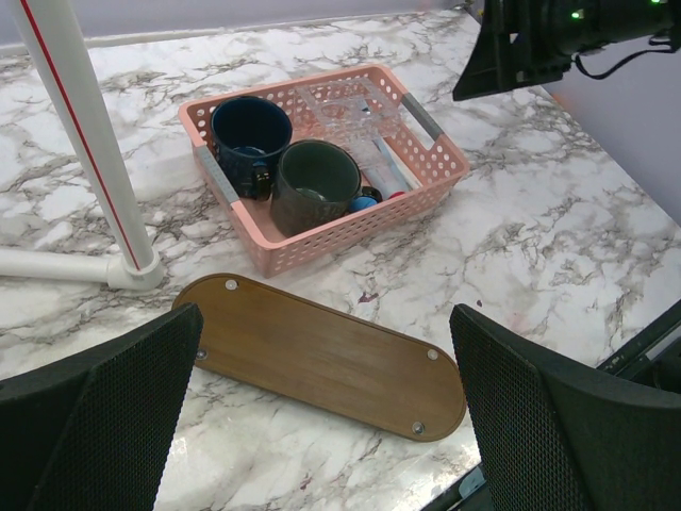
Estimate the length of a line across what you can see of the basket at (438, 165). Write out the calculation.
Actual size ≈ 21.8 cm
Edge pixels: (298, 80), (363, 236)
Size in pixels = √((363 - 298)² + (236 - 80)²) = 169 px
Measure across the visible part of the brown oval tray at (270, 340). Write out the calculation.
Actual size ≈ 9.7 cm
Edge pixels: (304, 401), (335, 310)
Size in pixels = √((335 - 304)² + (401 - 310)²) = 96 px
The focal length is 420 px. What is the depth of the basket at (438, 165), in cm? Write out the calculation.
Distance = focal length · actual size / size in pixels = 420 · 21.8 / 169 = 54.2 cm
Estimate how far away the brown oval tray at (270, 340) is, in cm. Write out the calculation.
Distance = focal length · actual size / size in pixels = 420 · 9.7 / 96 = 42.4 cm
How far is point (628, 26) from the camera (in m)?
0.328
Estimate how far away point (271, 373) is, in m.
0.393
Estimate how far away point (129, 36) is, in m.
0.611
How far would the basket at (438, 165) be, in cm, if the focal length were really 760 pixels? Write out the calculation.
Distance = focal length · actual size / size in pixels = 760 · 21.8 / 169 = 98.0 cm
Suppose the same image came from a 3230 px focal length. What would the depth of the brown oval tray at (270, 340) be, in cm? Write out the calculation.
Distance = focal length · actual size / size in pixels = 3230 · 9.7 / 96 = 326.4 cm
